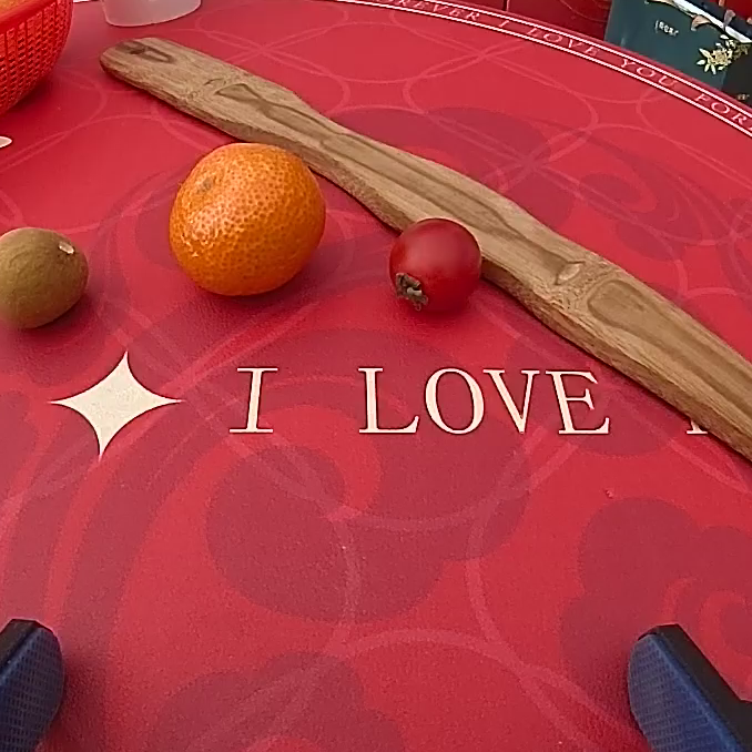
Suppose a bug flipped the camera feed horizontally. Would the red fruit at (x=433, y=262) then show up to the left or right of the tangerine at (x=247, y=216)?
Left.
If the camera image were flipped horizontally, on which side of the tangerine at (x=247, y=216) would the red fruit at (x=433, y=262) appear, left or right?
Left.
